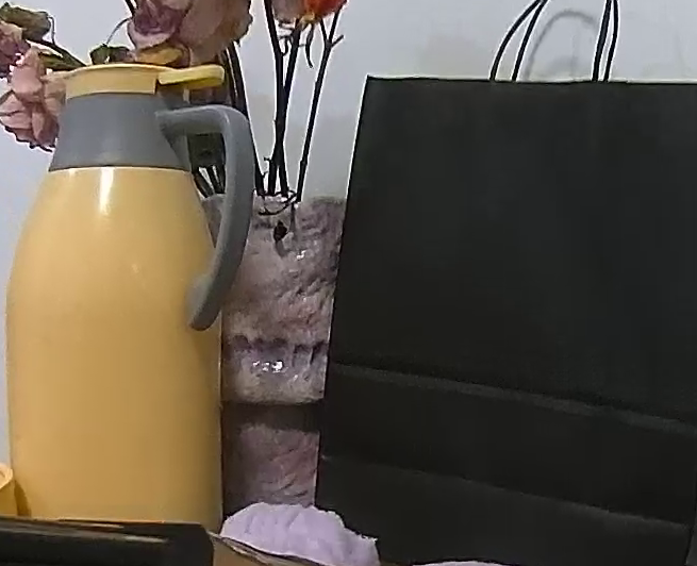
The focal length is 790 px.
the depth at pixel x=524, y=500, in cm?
47 centimetres
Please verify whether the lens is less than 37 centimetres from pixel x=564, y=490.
No
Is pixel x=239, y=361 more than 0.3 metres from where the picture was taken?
Yes
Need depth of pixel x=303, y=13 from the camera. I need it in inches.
17 inches
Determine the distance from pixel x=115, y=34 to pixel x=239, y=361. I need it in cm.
45 centimetres
